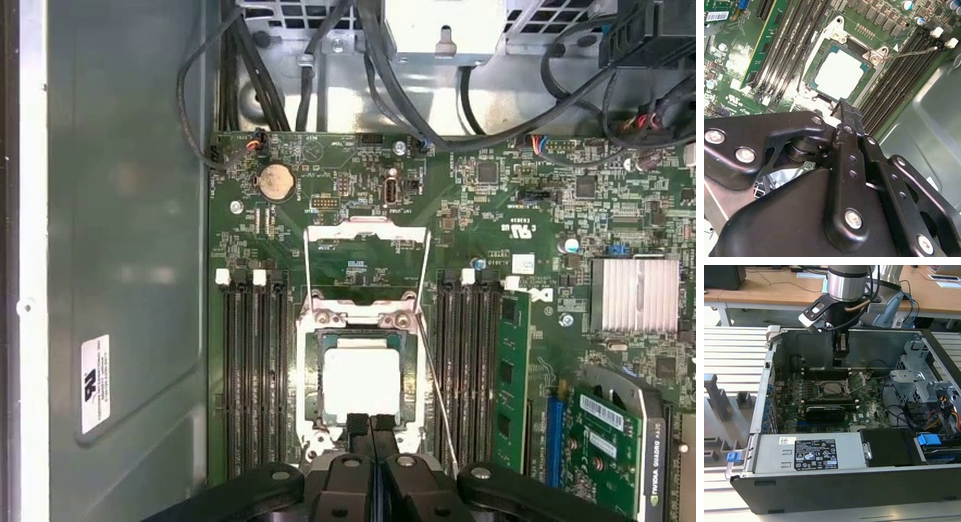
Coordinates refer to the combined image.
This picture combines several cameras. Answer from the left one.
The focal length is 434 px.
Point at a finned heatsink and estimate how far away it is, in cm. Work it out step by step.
Pixel: (635, 295)
Opposite edges: (591, 295), (677, 296)
Size in pixels = √((677 - 591)² + (296 - 295)²) = 86 px
True size ≈ 4.8 cm
Distance = focal length · true size / size in pixels = 434 · 4.8 / 86 = 24.2 cm
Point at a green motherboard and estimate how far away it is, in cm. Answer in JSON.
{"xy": [359, 163], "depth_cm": 25.1}
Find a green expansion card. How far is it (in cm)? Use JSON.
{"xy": [610, 436], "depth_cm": 20.1}
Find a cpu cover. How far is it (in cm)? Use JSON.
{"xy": [365, 231], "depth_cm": 25.2}
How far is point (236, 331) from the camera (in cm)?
25.3
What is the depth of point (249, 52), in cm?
25.4
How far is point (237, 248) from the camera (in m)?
0.25
